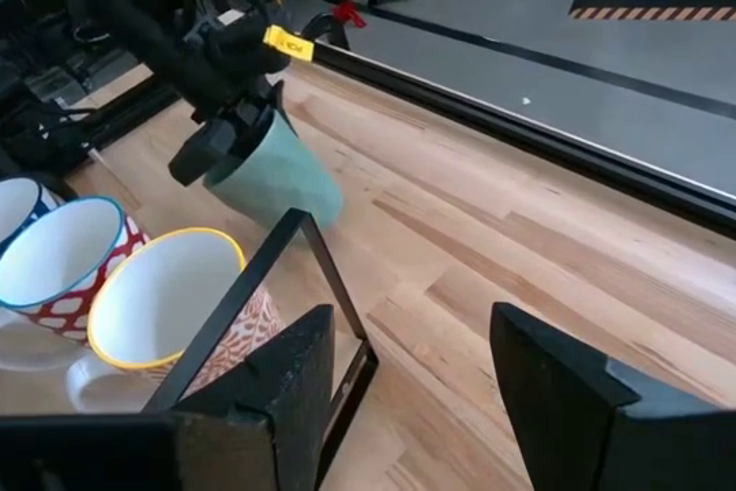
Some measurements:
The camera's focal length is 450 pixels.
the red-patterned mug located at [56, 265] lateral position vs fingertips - left 21 cm
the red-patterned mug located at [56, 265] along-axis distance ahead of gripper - 15 cm
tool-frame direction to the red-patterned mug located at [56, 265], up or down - down
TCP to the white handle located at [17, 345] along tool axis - 13 cm
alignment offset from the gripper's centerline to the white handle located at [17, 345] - left 23 cm, then down 9 cm
